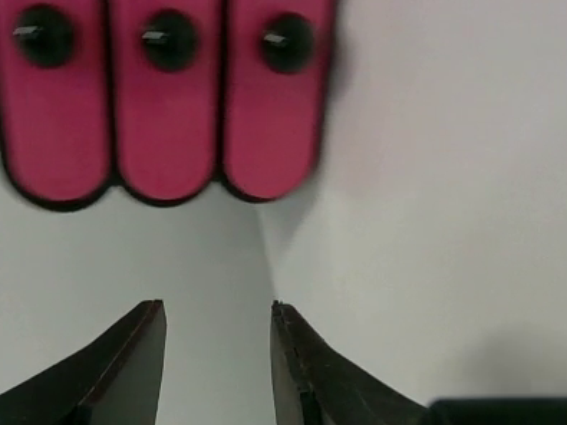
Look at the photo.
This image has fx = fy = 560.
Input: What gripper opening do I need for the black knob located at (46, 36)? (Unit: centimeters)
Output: approximately 2.9 cm
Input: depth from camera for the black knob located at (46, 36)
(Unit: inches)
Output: approximately 10.2 in
